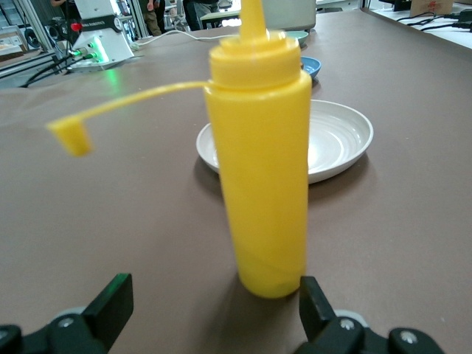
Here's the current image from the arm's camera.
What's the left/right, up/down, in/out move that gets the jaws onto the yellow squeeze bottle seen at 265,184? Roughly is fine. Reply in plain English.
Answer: I can touch the yellow squeeze bottle seen at 265,184 with my fingertips by moving 2 cm right, 6 cm up and 3 cm back.
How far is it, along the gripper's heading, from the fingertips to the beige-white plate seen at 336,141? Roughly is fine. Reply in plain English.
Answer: Projected onto the approach axis, the distance from the fingertips to the beige-white plate seen at 336,141 comes to 17 cm.
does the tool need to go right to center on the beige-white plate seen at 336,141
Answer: Yes.
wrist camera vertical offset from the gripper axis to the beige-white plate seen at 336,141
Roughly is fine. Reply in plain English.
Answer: In the end effector frame, the vertical misalignment between the approach axis and the beige-white plate seen at 336,141 is 8 cm up.
